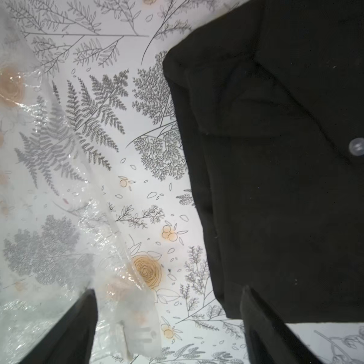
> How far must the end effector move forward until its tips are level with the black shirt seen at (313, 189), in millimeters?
~79 millimeters.
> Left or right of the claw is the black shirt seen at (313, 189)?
Right.
